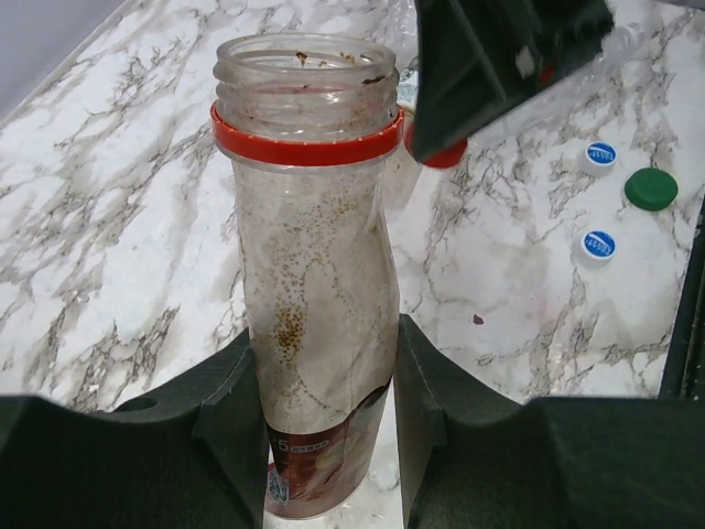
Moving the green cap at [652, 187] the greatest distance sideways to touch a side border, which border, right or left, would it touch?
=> left
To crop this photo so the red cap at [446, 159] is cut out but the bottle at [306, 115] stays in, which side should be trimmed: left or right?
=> right
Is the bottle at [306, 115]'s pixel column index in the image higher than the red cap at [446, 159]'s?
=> no
